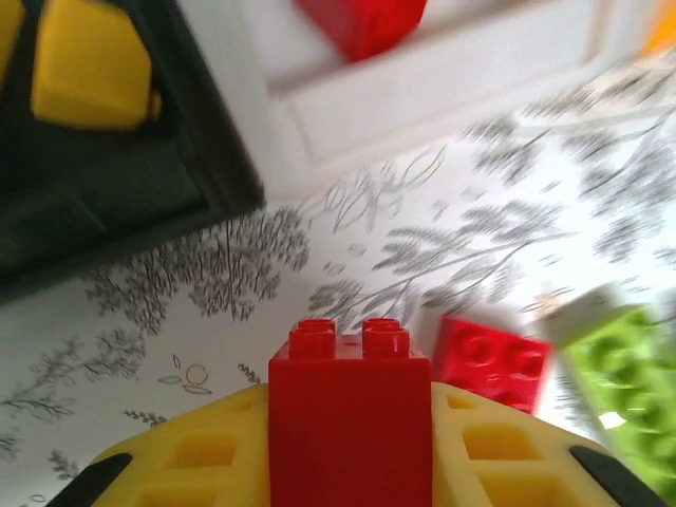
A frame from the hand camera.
Question: From where the camera sits, does point <570, 115> lie nearer than the red brick seen at <350, 401>? Reply YES or NO.
Answer: NO.

Question: So how far away from us is the table seen at <211, 317> in this picture? [centimetres] Just the number.
Answer: 14.7

Question: What depth does the camera see the white bin seen at <421, 95> at? [centimetres] Just the number.
Answer: 11.5

Question: What is the true 3D distance from the black bin seen at <116, 190> to the white bin seen at <421, 95>? [centimetres] Just the number.
Answer: 8.7

Question: Is the distance from the camera to the black bin seen at <116, 190> greater than the distance to point <118, 109>? Reply YES or NO.
Answer: NO.

Question: What is the Euclidean distance between the table seen at <211, 317> and the red brick seen at <350, 401>? [centimetres] Just the number.
Answer: 8.3

Question: What's the range from the camera to point <136, 63>? [centimetres] Just the number.
Answer: 13.6

